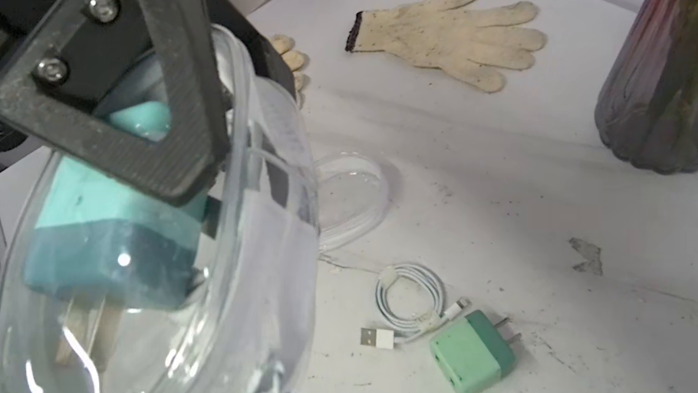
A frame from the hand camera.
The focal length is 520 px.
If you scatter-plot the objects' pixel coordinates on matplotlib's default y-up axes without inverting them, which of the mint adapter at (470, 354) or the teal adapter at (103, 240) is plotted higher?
the mint adapter
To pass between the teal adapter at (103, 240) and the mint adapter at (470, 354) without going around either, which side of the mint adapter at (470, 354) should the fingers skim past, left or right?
left
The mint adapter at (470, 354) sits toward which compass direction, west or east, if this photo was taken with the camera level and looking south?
west
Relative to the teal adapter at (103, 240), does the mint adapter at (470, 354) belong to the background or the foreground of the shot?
the background
